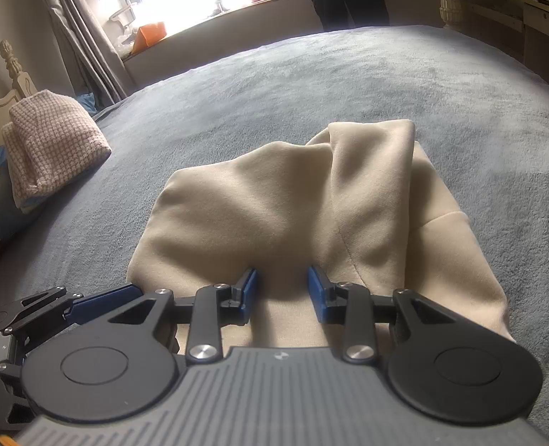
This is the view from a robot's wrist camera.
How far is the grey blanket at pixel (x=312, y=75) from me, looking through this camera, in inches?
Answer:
16.9
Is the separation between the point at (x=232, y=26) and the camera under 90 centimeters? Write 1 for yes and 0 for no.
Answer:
0
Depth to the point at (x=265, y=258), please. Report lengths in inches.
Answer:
6.2
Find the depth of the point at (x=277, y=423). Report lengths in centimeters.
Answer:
3.9
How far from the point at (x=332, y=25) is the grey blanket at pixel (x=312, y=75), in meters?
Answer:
0.945
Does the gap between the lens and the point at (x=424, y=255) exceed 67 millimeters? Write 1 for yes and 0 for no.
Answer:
1
